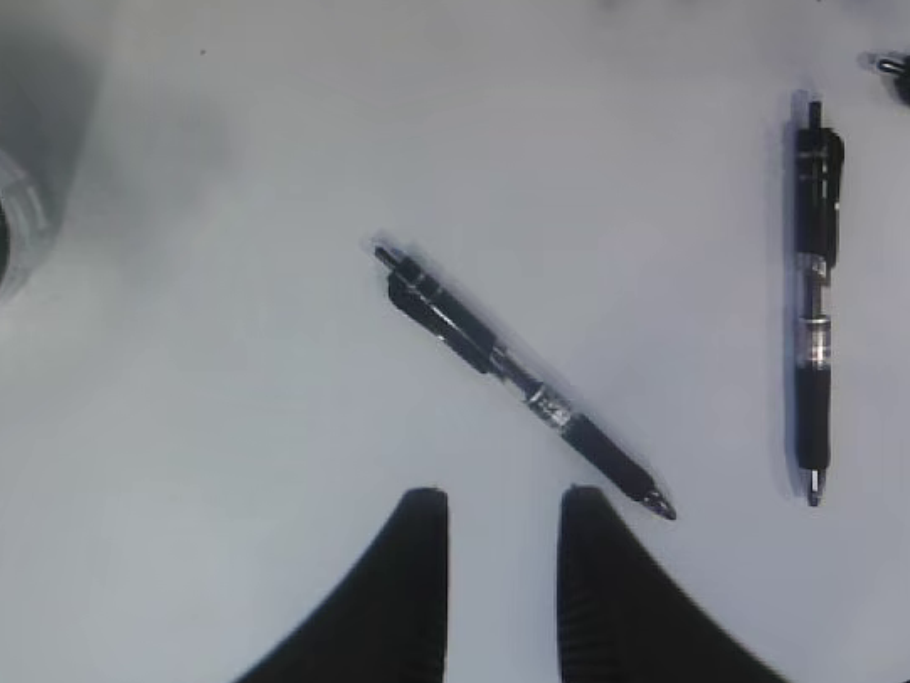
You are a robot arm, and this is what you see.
1. To get my fingers lined up with the pen at x=416, y=291, which way and how far do I move sideways?
Left: 29mm
2. Looking down the gripper's axis, how far ahead of the tips is the pen at x=416, y=291?
168mm
